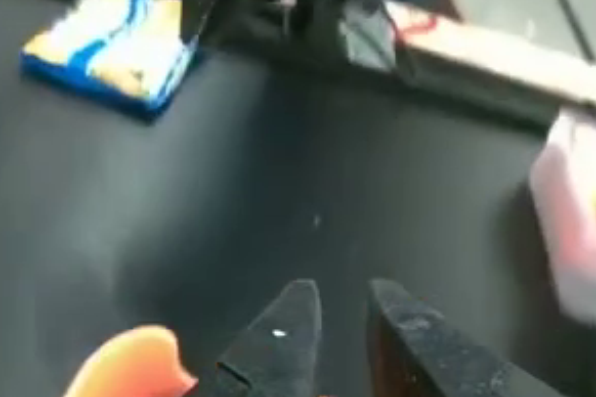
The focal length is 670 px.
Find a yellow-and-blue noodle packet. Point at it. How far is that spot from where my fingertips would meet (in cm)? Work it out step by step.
Where the fingertips would meet: at (357, 314), depth ≈ 10.9 cm
Yellow-and-blue noodle packet: at (115, 43), depth ≈ 52.2 cm
Forward = object depth − fingertip depth = 52.2 − 10.9 = 41.3 cm
Right of the fingertips ≈ -15.0 cm
Down from the fingertips ≈ -14.2 cm
Total distance = √(forward² + right² + down²) = √(41.3² + (-15.0)² + (-14.2)²) = 46.2 cm
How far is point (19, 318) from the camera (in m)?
0.367
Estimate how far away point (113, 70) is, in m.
0.505
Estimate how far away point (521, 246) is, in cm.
54.2
